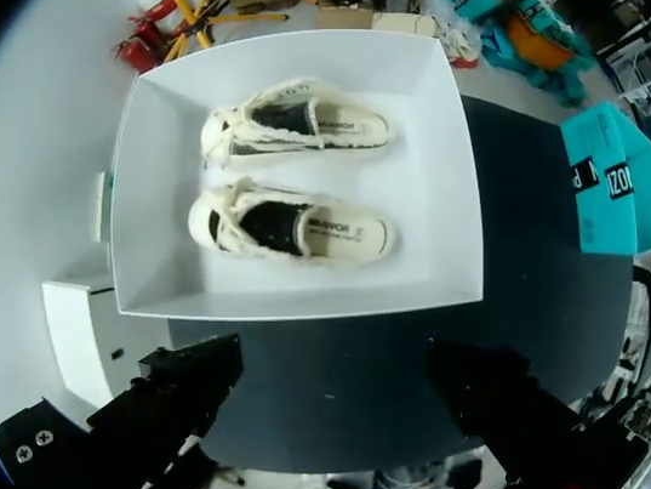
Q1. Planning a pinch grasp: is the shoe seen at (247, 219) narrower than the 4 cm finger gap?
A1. Nope

